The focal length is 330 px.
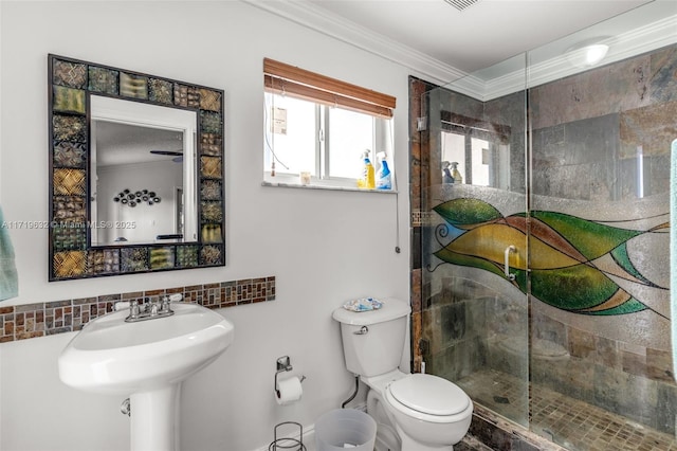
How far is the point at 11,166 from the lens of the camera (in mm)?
1124

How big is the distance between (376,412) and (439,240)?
3.75 ft

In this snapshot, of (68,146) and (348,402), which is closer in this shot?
(68,146)

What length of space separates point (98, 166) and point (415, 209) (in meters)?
1.78

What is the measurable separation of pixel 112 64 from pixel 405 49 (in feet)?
5.40

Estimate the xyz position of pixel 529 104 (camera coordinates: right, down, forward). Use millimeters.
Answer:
(1165, -739, 2031)

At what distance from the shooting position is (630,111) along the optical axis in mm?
1769

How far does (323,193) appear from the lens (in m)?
1.85

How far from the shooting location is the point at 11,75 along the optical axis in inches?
44.1

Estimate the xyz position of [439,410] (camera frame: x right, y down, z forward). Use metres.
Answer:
(0.44, 0.80, 1.45)

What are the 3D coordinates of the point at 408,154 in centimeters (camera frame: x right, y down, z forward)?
(48, -49, 227)

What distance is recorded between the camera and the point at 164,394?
109 centimetres

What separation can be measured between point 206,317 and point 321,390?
89 centimetres

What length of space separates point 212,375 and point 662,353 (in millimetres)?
2232

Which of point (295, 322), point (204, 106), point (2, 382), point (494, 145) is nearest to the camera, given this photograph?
point (2, 382)

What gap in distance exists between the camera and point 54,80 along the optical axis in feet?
3.87

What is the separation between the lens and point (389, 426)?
6.12ft

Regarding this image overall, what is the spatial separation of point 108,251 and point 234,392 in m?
0.83

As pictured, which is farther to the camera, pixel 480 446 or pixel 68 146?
pixel 480 446

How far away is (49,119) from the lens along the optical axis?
3.85 feet

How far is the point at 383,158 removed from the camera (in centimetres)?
215

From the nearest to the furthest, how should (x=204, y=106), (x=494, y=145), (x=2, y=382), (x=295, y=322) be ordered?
(x=2, y=382) < (x=204, y=106) < (x=295, y=322) < (x=494, y=145)
